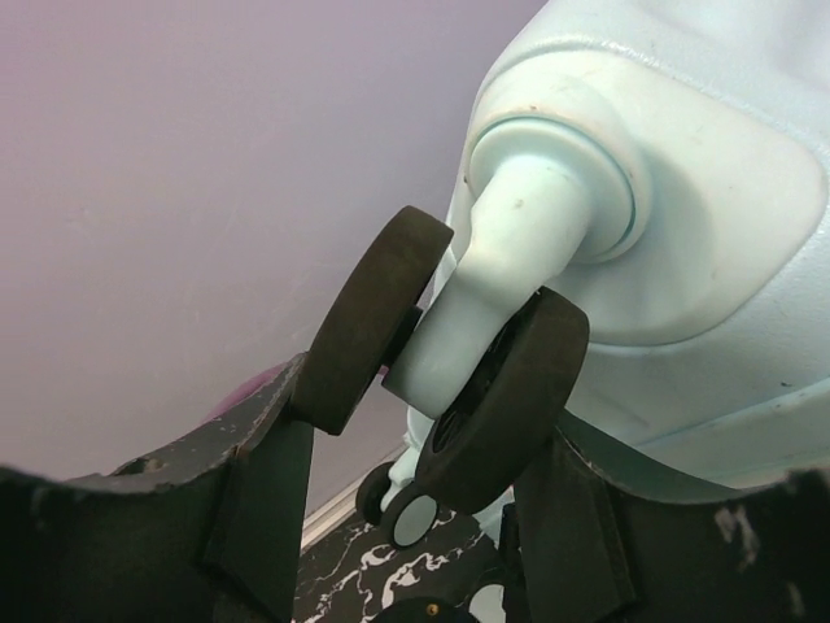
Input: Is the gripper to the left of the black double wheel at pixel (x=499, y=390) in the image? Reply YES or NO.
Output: YES
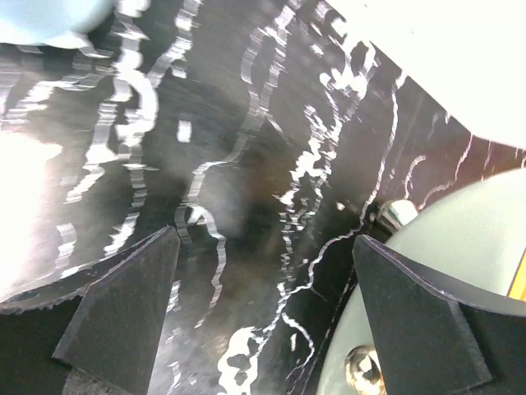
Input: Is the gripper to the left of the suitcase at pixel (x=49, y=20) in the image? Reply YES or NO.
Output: NO
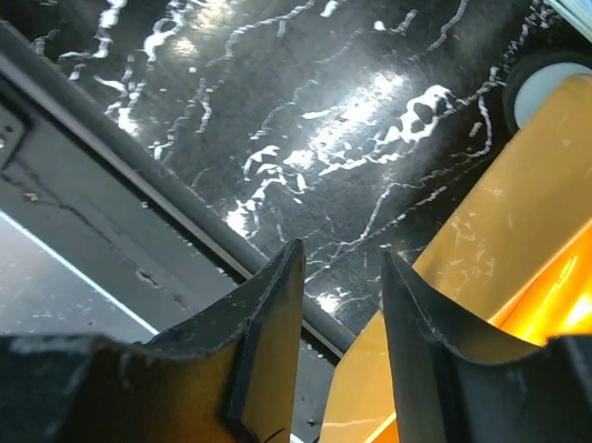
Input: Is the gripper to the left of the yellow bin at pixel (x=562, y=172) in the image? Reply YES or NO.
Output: YES
